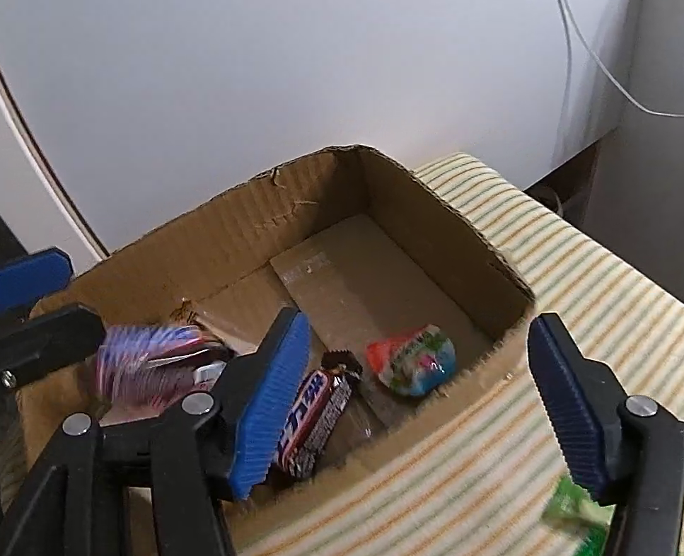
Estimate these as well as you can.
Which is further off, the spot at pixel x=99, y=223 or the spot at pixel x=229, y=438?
spot at pixel x=99, y=223
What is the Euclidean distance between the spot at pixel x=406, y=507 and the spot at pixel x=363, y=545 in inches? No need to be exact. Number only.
1
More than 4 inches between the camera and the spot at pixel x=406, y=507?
yes
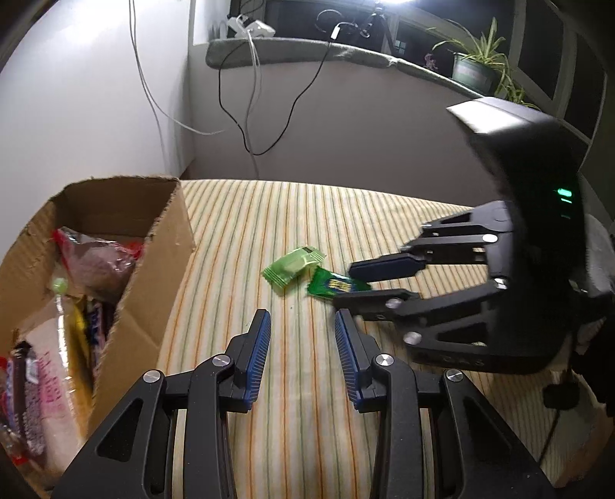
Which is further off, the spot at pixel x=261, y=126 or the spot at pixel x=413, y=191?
spot at pixel x=413, y=191
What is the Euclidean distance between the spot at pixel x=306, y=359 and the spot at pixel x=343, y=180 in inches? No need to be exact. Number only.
22
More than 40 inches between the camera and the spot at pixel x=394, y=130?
no
